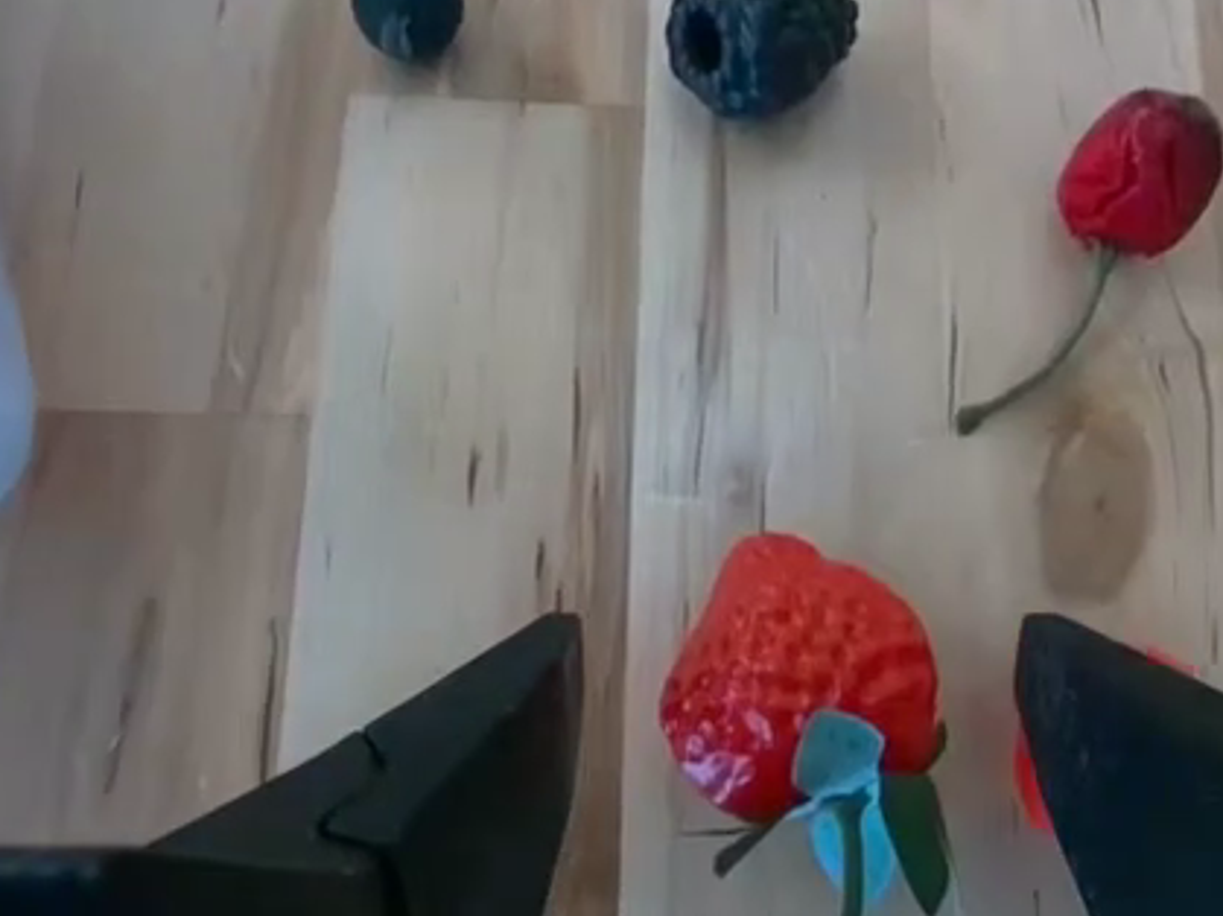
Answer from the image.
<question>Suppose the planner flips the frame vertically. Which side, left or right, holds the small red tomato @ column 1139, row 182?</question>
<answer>right</answer>
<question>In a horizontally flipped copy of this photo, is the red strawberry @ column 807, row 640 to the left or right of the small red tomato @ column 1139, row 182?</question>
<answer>right</answer>
